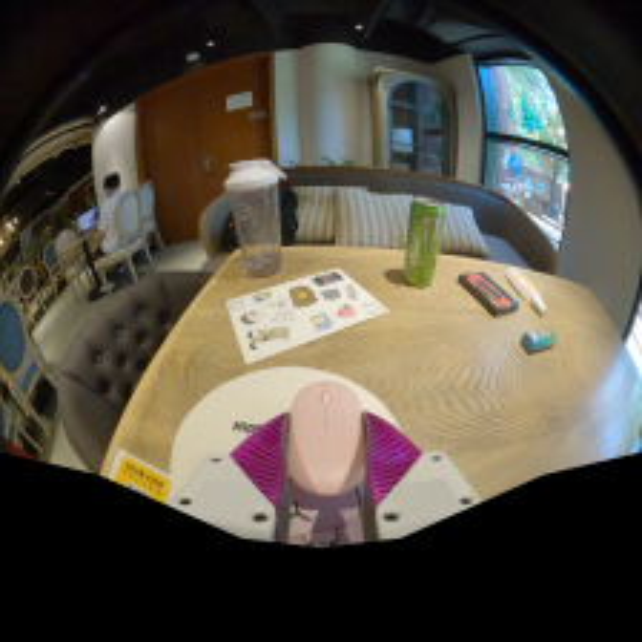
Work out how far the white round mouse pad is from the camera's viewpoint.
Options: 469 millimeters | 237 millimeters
237 millimeters
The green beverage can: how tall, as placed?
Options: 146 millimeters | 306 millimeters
146 millimeters
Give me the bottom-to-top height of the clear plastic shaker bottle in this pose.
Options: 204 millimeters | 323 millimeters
204 millimeters
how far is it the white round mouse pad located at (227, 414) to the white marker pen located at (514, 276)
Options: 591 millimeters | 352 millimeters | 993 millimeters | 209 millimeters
591 millimeters
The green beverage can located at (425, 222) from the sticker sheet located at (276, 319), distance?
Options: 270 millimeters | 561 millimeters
270 millimeters
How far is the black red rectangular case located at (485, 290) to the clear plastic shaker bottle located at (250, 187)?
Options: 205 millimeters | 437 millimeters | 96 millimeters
437 millimeters
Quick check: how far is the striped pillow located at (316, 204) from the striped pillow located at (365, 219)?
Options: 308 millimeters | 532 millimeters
308 millimeters
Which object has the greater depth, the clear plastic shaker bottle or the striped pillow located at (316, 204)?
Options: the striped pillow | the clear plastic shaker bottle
the striped pillow
